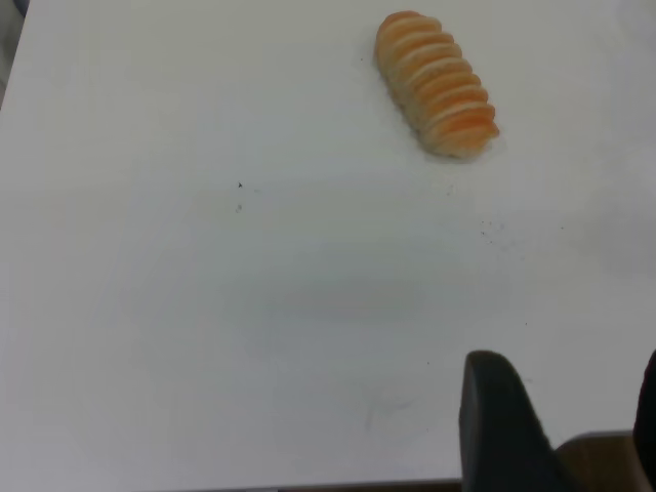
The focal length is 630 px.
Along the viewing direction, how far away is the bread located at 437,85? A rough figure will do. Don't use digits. Forty-nine centimetres.
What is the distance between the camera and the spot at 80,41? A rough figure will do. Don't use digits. Fifty-eight centimetres.
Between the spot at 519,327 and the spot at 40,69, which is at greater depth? The spot at 40,69.
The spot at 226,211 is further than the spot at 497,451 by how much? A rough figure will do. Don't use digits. Forty-one centimetres.
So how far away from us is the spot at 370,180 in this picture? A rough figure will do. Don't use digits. Fifty-one centimetres.
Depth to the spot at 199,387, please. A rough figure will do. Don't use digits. Forty-four centimetres.
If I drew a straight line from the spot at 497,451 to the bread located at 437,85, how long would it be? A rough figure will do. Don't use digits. Forty-three centimetres.
